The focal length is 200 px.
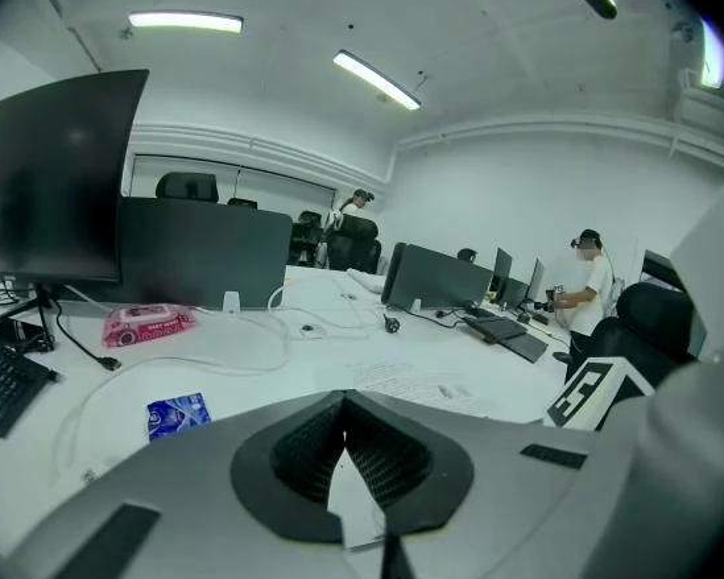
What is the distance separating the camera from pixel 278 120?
221.1 centimetres

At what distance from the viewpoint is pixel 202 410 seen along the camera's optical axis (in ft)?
0.544

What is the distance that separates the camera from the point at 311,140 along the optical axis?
8.468ft

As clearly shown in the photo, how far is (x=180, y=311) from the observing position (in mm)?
310

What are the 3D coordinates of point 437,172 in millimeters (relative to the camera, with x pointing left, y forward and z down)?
(-1276, 2974, -1945)

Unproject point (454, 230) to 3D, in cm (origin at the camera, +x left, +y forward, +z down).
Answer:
(-135.6, 274.9, -86.5)

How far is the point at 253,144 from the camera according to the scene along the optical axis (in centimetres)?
221.6

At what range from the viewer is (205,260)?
355 millimetres

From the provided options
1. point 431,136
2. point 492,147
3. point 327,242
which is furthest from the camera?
point 431,136

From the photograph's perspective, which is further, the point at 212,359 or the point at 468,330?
the point at 468,330

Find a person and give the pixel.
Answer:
(591, 282)

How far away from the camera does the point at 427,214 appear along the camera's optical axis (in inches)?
122.59

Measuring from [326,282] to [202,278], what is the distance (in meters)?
0.583

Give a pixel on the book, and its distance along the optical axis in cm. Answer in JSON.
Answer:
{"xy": [417, 383], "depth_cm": 36.0}

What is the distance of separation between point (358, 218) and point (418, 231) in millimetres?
2009

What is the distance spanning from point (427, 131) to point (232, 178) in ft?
10.806

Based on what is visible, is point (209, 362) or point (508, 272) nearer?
point (209, 362)

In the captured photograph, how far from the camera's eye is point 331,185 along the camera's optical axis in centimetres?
351.6

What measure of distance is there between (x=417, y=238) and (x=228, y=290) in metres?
3.228
